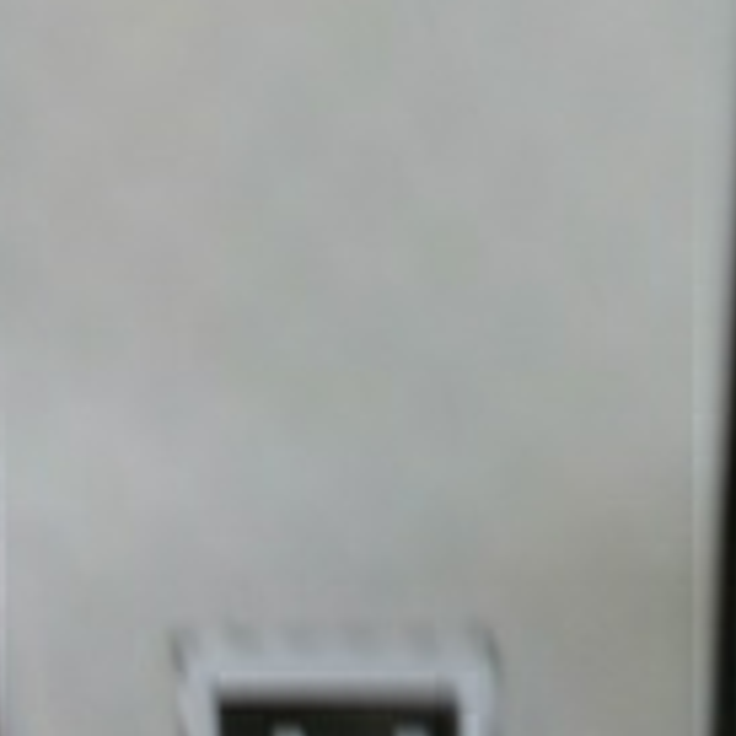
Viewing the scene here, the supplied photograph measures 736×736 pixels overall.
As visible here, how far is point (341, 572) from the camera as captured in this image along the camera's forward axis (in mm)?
67

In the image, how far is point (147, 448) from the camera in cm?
6.7

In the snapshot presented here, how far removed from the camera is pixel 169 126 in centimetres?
6.2

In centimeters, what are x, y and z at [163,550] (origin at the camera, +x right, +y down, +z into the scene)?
(-1.6, 0.8, 6.8)

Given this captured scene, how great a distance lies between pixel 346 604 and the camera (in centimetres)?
6.7

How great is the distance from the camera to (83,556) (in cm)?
7.0

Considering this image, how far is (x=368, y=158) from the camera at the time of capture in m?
0.060

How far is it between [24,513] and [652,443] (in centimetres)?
4.9

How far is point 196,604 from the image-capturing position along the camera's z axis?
0.069m

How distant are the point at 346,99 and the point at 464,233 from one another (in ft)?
0.033

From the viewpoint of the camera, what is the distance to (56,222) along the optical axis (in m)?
0.064

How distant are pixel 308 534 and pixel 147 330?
0.049 ft

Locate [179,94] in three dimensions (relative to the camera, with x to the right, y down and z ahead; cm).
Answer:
(-1.4, -1.1, 6.1)

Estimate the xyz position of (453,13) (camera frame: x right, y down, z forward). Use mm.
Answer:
(6, -14, 57)

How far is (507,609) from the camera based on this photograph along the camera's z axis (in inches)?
2.57

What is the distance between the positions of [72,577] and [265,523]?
0.054ft
